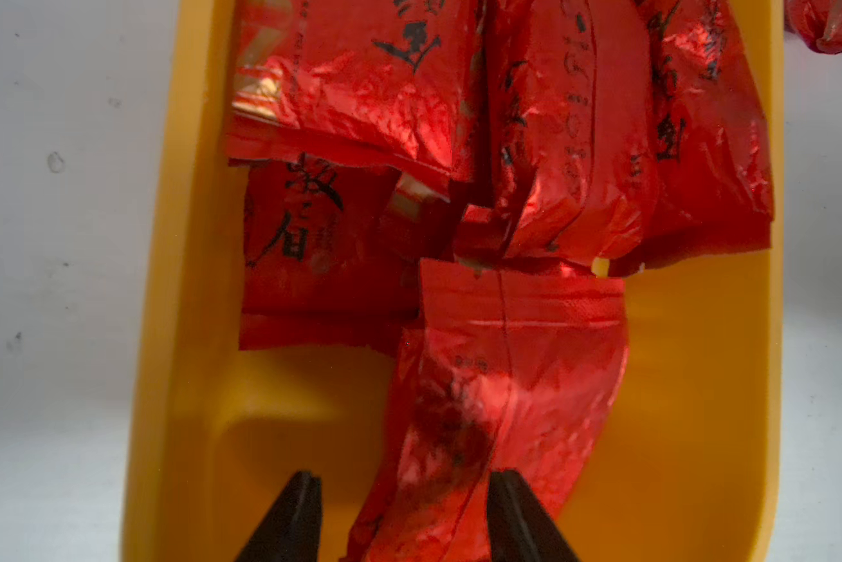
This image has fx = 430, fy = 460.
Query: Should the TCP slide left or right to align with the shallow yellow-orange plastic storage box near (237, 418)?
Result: left
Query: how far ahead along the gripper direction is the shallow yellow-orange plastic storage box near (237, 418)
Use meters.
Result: 0.034
